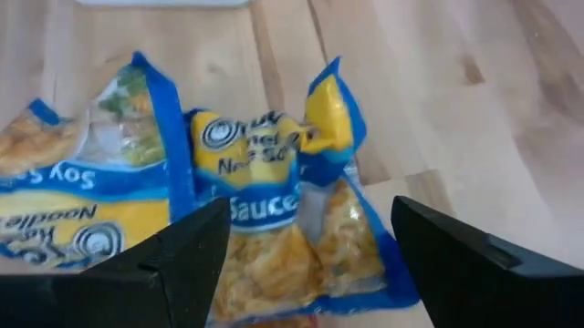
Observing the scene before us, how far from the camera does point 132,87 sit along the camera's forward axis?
16.0 cm

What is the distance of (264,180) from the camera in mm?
123

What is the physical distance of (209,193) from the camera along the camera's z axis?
0.144 meters

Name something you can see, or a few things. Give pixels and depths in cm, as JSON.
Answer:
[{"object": "packet", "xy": [273, 219], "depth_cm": 11.5}]

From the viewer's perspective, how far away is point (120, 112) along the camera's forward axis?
0.164 m

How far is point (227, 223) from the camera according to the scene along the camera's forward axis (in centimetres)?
10.2

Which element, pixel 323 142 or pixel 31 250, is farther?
pixel 31 250

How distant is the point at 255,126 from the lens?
0.473 feet

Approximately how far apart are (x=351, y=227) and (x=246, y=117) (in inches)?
4.58

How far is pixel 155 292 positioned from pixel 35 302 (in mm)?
24

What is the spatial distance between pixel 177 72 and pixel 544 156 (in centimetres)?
23.8

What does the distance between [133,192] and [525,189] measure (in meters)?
0.204

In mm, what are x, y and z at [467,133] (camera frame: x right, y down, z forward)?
(102, -18, 171)

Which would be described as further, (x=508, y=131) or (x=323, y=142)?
(x=508, y=131)

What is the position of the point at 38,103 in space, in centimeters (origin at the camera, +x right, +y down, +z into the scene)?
(-16.4, -3.9, 19.2)

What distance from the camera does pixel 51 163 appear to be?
0.509ft

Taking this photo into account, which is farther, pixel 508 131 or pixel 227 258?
pixel 508 131

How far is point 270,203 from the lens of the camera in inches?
4.60
